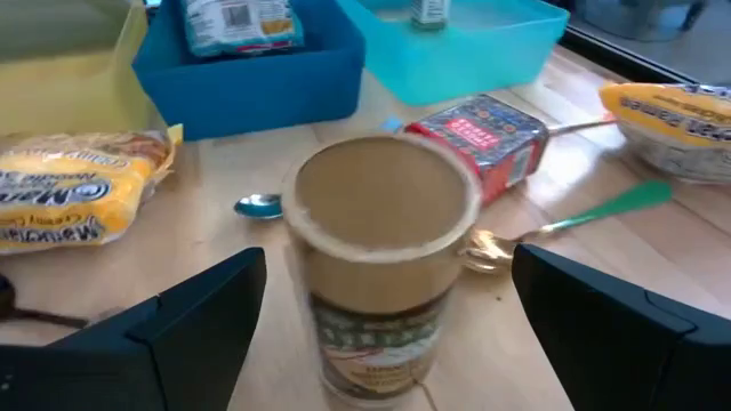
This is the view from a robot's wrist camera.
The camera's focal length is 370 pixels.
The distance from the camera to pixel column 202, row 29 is 16.3 inches.
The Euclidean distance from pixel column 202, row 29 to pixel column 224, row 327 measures 16.8 inches.
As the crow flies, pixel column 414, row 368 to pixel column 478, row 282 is 3.6 inches.
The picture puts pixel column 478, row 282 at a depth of 8.5 inches.
